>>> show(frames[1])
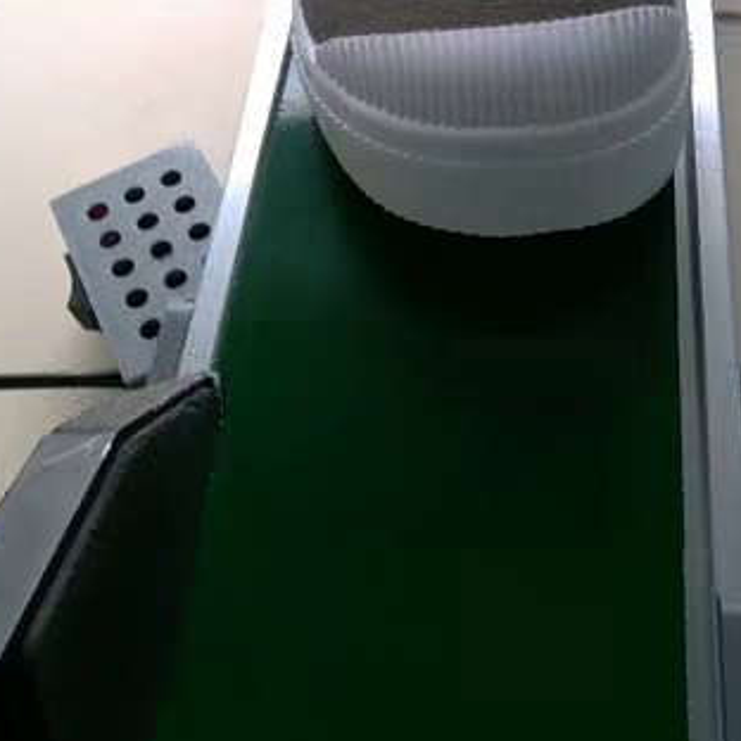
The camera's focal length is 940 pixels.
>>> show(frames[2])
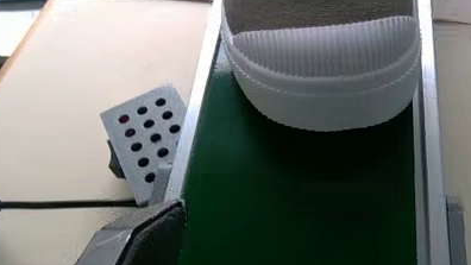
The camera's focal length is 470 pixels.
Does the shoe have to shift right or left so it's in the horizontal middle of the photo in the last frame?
Left.
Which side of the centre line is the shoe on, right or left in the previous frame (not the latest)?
Right.
